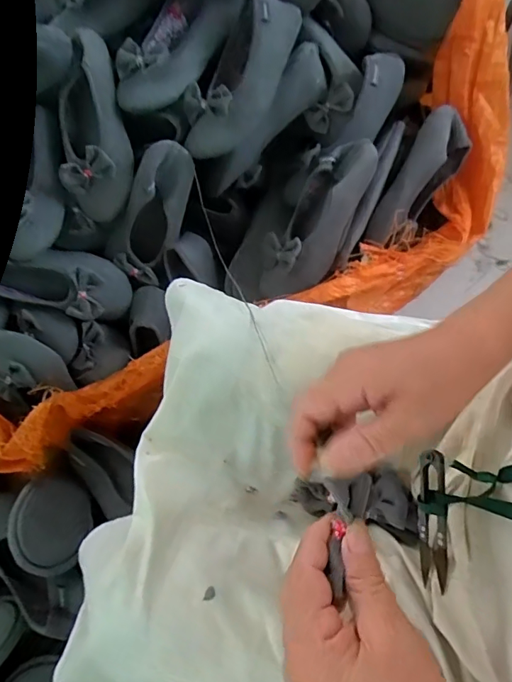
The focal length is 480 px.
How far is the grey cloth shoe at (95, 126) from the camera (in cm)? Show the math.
Opposite edges: (95, 31), (94, 221)
Real size across the view ~ 26.1 cm
Apparent size = sqrt((95 - 94)**2 + (221 - 31)**2) = 190 px
Distance = focal length * real size / apparent size = 480 * 26.1 / 190 = 65.9 cm
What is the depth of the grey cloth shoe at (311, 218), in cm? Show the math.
Opposite edges: (368, 139), (266, 299)
Real size across the view ~ 25.6 cm
Apparent size = sqrt((368 - 266)**2 + (299 - 139)**2) = 190 px
Distance = focal length * real size / apparent size = 480 * 25.6 / 190 = 64.7 cm
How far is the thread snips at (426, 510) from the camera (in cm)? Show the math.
Opposite edges: (435, 450), (440, 593)
Real size across the view ~ 10.7 cm
Apparent size = sqrt((440 - 435)**2 + (593 - 450)**2) = 143 px
Distance = focal length * real size / apparent size = 480 * 10.7 / 143 = 35.9 cm
